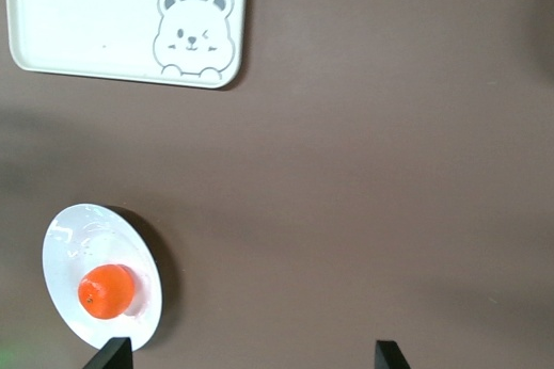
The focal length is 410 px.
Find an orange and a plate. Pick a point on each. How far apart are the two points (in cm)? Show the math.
Orange: at (107, 288), depth ~ 55.6 cm
Plate: at (88, 236), depth ~ 61.1 cm
Offset in the image plane ~ 8.4 cm
Depth offset = 61.1 - 55.6 = 5.5 cm
Total distance = sqrt(offset in the image plane**2 + depth offset**2) = sqrt(8.4**2 + 5.5**2) = 10.0 cm
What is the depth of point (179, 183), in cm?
54.1
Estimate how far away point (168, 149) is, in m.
0.538
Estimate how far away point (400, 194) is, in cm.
43.3
